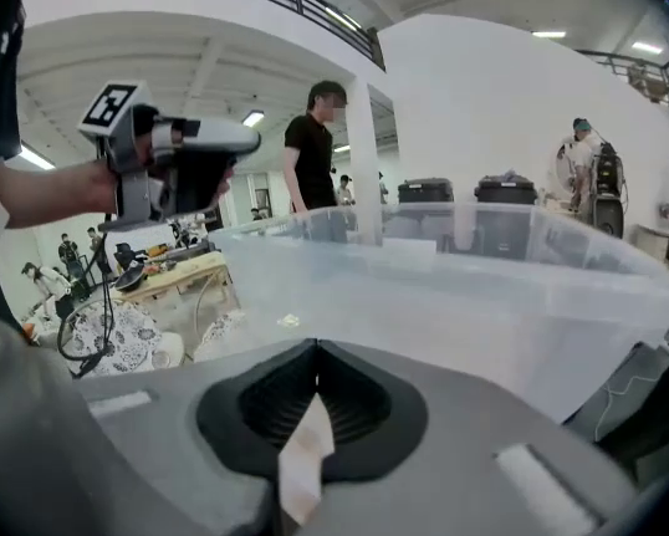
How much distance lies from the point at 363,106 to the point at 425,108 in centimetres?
98.5

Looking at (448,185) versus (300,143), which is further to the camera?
(448,185)

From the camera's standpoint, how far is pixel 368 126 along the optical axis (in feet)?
5.980

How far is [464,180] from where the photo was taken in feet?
6.656

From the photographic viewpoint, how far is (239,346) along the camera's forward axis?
43.5 centimetres

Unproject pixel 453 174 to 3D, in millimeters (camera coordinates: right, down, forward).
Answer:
(1583, -1175, 2089)

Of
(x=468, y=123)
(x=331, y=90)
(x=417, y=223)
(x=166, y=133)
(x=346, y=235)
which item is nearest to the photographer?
(x=166, y=133)

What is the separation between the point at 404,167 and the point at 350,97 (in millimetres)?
1245

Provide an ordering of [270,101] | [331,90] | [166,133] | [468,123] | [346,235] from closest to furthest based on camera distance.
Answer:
1. [166,133]
2. [346,235]
3. [331,90]
4. [468,123]
5. [270,101]

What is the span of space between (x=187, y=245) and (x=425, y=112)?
4465 millimetres

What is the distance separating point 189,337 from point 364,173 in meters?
2.893

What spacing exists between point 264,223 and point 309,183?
2.309 feet

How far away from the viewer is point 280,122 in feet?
9.816

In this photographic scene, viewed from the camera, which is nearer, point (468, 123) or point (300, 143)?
point (300, 143)

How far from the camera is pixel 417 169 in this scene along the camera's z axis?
236.4cm

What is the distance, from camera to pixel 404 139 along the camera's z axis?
229.8 cm

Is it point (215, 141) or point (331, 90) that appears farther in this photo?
point (331, 90)

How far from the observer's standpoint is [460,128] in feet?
5.873

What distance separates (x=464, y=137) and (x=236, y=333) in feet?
9.724

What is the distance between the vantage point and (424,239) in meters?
0.474

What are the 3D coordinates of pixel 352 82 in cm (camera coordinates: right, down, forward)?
(26.9, -215.0, 160.1)

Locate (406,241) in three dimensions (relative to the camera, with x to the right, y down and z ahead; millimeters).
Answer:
(200, -70, 508)

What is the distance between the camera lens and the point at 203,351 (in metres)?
0.401
